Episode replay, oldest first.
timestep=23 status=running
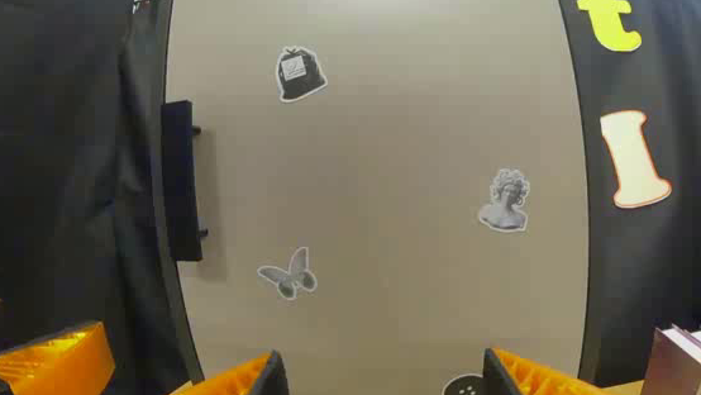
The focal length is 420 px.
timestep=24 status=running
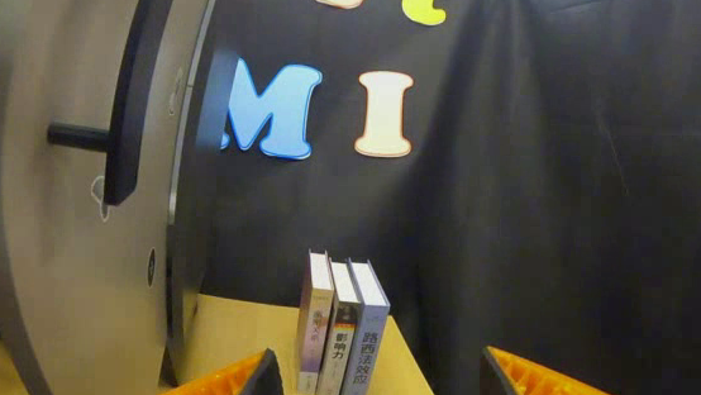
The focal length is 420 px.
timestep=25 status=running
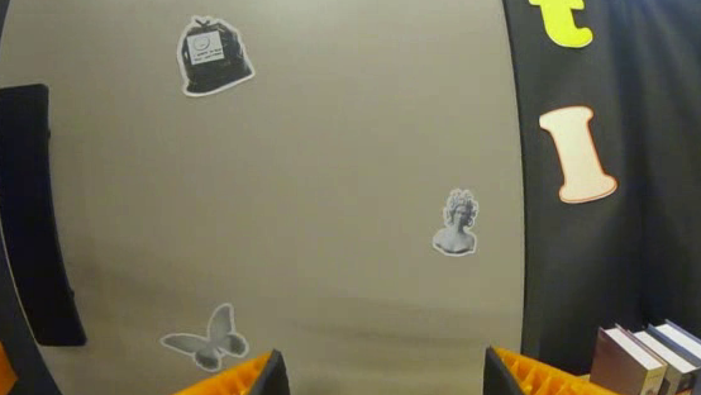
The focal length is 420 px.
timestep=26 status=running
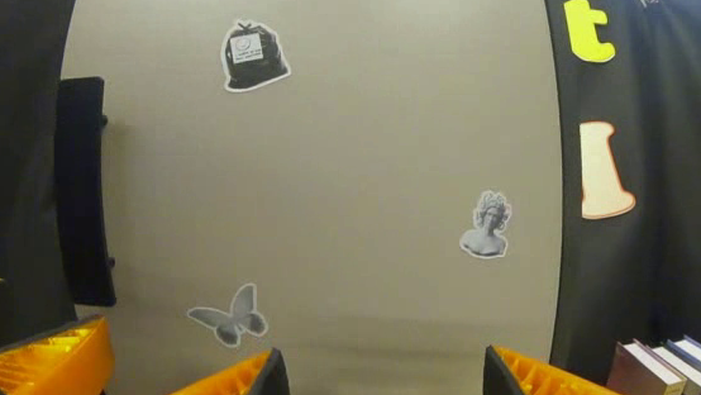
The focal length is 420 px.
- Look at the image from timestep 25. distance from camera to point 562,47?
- about 98.0 cm
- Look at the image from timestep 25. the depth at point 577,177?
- about 88.6 cm
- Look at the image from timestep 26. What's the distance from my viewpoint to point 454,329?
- about 26.0 cm
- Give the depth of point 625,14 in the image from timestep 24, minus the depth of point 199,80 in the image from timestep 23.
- 35.2 cm
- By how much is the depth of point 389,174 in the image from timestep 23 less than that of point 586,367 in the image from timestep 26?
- 47.2 cm
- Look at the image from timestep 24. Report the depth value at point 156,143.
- about 31.6 cm
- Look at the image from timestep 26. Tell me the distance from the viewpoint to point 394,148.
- about 24.9 cm
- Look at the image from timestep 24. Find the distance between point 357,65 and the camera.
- about 108.7 cm
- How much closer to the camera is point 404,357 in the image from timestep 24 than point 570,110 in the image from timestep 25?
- 23.2 cm
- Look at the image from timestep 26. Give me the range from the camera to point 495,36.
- about 25.2 cm
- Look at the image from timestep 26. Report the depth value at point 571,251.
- about 26.8 cm
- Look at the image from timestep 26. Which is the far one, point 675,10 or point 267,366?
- point 675,10
